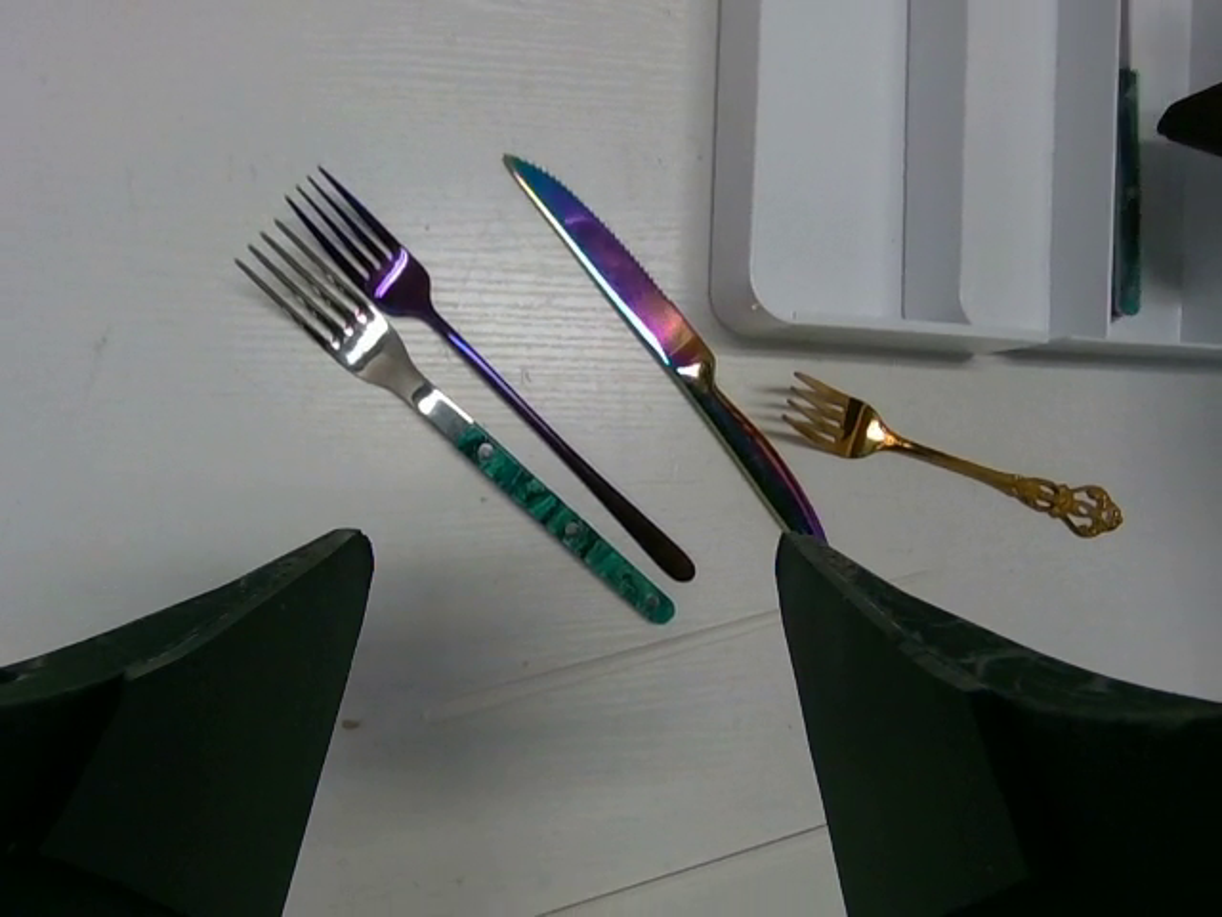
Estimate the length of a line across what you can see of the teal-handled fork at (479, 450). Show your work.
Actual size ≈ 20.9 cm
Edge pixels: (273, 256), (661, 622)
Size in pixels = √((661 − 273)² + (622 − 256)²) = 533 px
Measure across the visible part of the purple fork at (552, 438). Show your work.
Actual size ≈ 22.0 cm
Edge pixels: (299, 185), (692, 578)
Size in pixels = √((692 − 299)² + (578 − 185)²) = 556 px
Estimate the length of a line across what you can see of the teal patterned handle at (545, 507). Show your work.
Actual size ≈ 11.5 cm
Edge pixels: (462, 432), (669, 620)
Size in pixels = √((669 − 462)² + (620 − 432)²) = 280 px
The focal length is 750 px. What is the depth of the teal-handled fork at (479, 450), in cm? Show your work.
Depth = focal length × actual size ÷ size in pixels = 750 × 20.9 ÷ 533 = 29.4 cm
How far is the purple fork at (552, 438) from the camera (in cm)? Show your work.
Depth = focal length × actual size ÷ size in pixels = 750 × 22.0 ÷ 556 = 29.7 cm
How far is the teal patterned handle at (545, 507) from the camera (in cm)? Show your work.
Depth = focal length × actual size ÷ size in pixels = 750 × 11.5 ÷ 280 = 30.8 cm
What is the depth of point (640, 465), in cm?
31.4
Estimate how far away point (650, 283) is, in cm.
31.0
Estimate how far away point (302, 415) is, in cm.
28.4
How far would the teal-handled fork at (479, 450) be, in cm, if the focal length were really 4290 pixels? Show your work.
Depth = focal length × actual size ÷ size in pixels = 4290 × 20.9 ÷ 533 = 168.2 cm
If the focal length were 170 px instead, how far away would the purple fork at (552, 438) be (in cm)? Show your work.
Depth = focal length × actual size ÷ size in pixels = 170 × 22.0 ÷ 556 = 6.7 cm
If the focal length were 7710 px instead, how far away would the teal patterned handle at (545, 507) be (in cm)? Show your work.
Depth = focal length × actual size ÷ size in pixels = 7710 × 11.5 ÷ 280 = 316.7 cm
